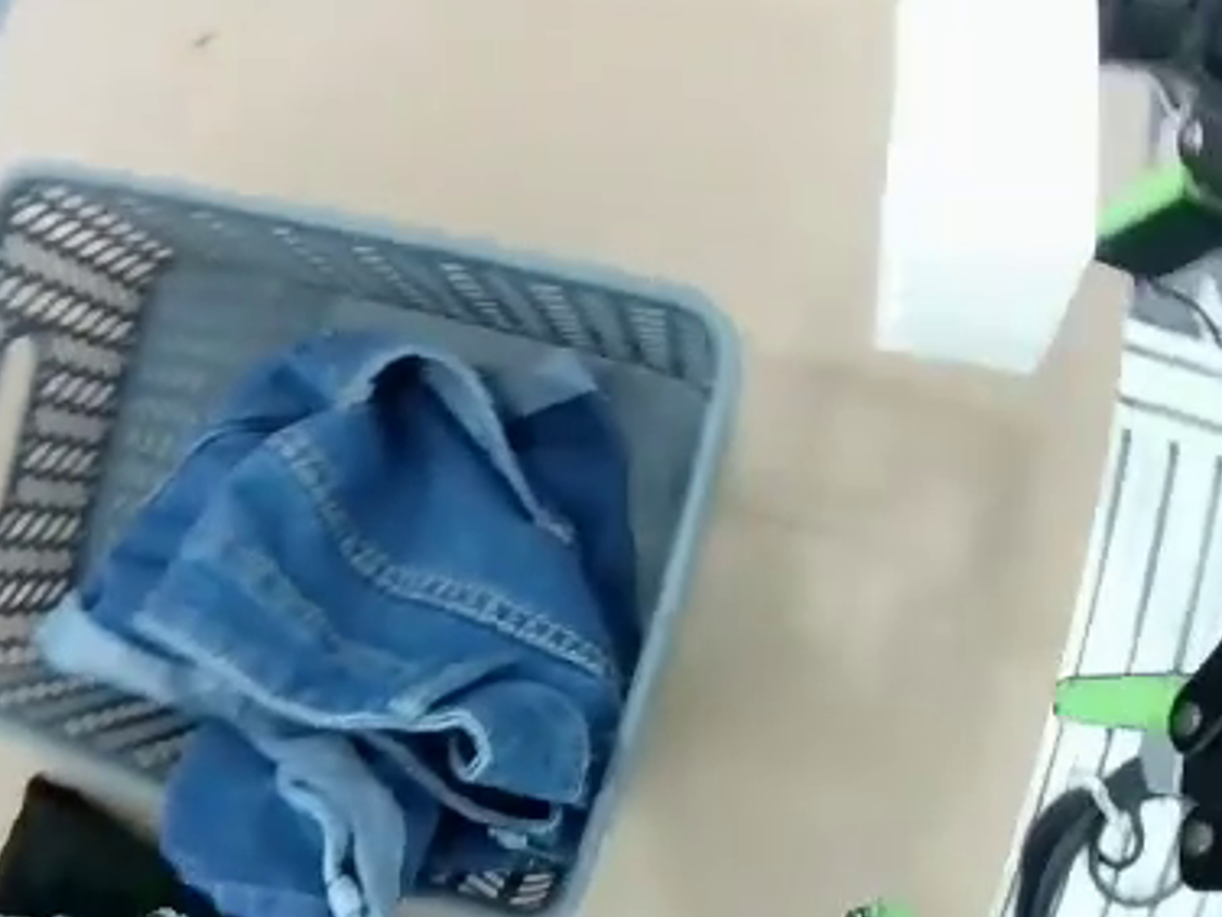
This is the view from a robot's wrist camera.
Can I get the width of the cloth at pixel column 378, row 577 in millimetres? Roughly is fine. 213 mm, roughly.
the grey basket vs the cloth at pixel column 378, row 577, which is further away That's the grey basket.
